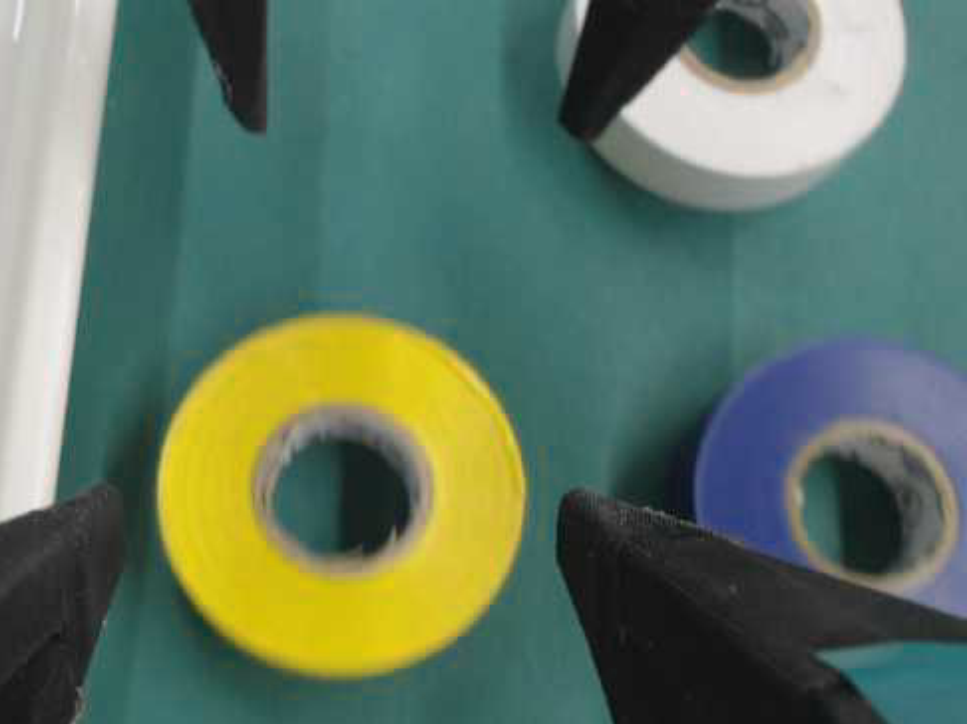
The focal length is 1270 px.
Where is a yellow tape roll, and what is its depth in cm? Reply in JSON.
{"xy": [367, 378], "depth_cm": 25.7}
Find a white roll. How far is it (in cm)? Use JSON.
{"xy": [709, 140], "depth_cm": 27.3}
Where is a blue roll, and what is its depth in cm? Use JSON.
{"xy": [880, 406], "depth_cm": 26.2}
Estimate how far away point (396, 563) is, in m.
0.248
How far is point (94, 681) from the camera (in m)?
0.257
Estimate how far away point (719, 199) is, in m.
0.283
